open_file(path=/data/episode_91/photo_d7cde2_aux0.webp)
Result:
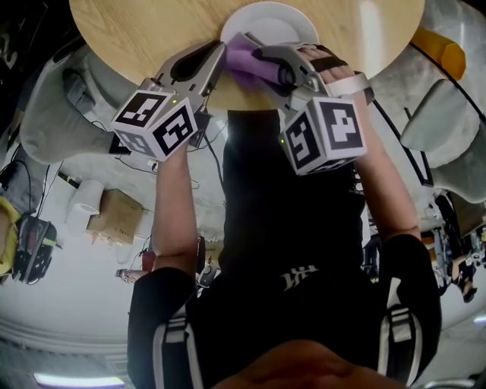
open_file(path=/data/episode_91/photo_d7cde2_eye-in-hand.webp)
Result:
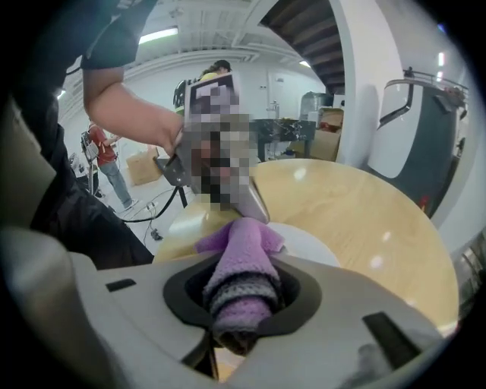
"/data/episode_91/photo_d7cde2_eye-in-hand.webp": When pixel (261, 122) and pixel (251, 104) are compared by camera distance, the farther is pixel (251, 104).
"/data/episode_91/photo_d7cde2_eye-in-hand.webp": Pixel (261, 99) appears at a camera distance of 2.58 metres.
